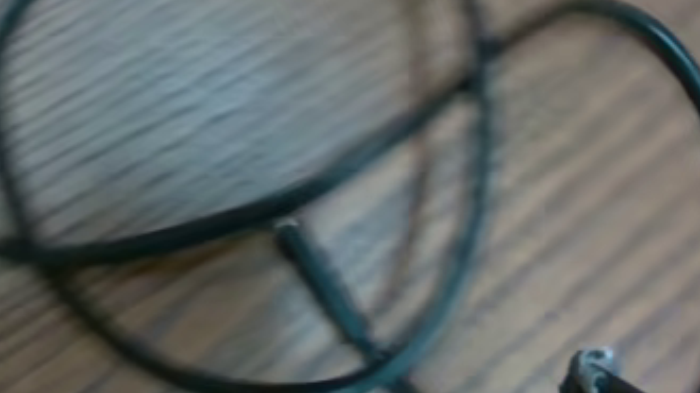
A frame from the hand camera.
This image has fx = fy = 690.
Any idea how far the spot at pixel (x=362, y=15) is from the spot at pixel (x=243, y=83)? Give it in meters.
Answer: Approximately 0.035 m.
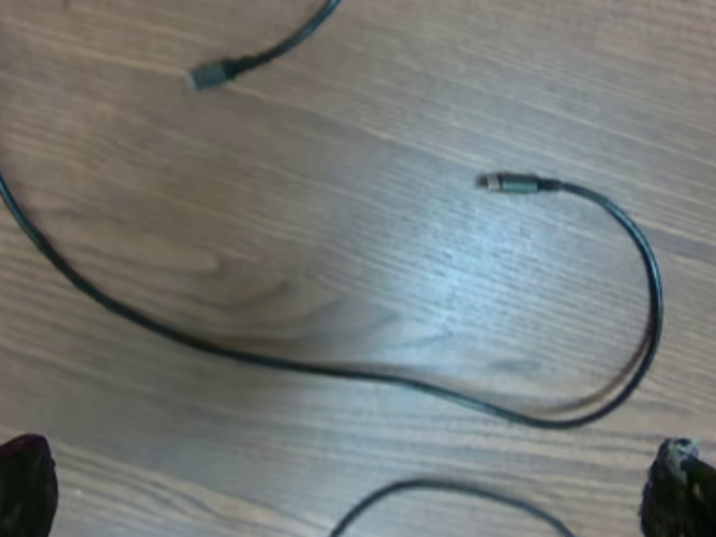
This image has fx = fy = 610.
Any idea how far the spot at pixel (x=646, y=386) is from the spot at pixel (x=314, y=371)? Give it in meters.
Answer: Approximately 0.189 m.
